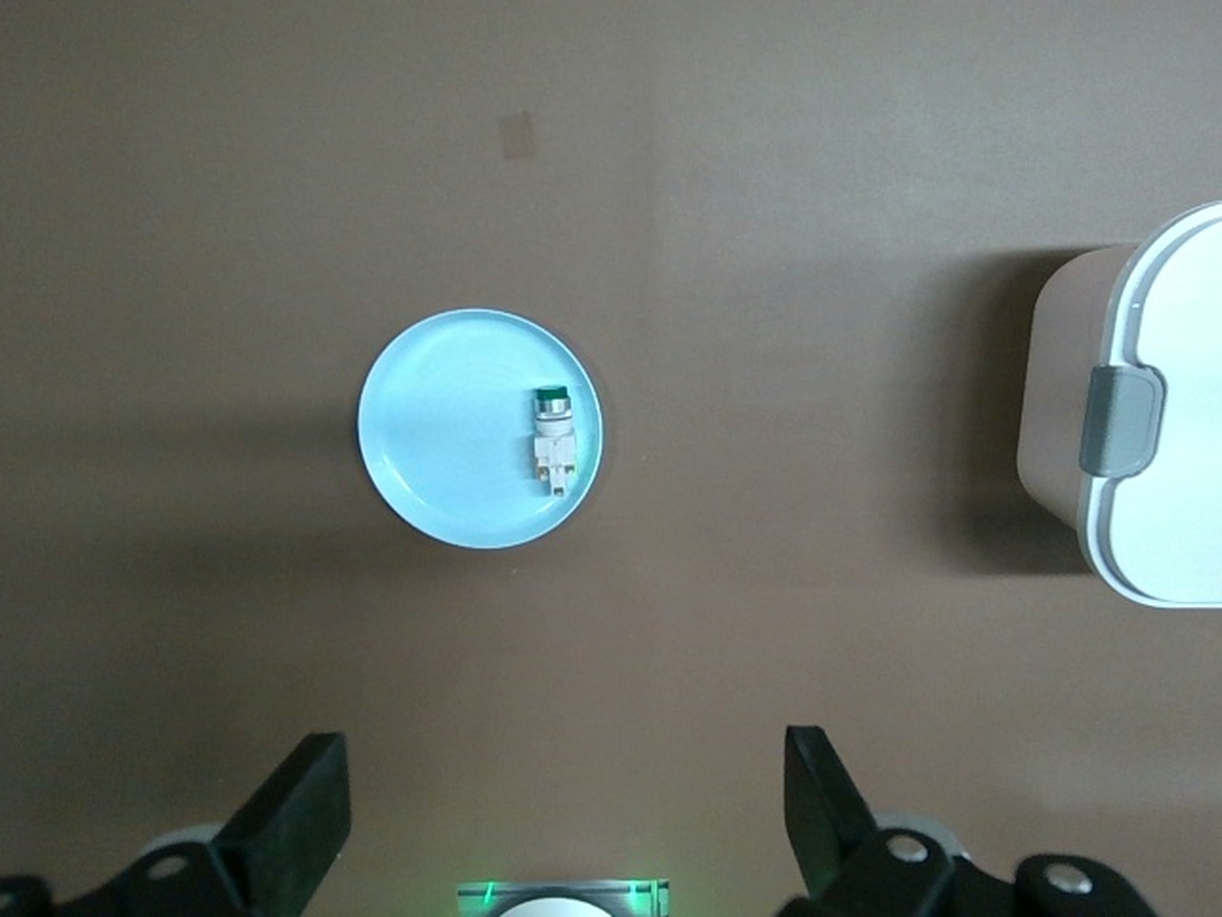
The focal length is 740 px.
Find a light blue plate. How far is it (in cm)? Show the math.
Pixel: (447, 400)
Endpoints: (358, 428), (602, 428)
Span in pixels = 602 − 358 = 244 px
Real span ≈ 18.6 cm
Depth = focal length × real span / span in pixels = 740 × 18.6 / 244 = 56.4 cm
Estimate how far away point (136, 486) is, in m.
0.586
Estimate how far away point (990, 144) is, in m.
0.524
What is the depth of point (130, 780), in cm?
65.3
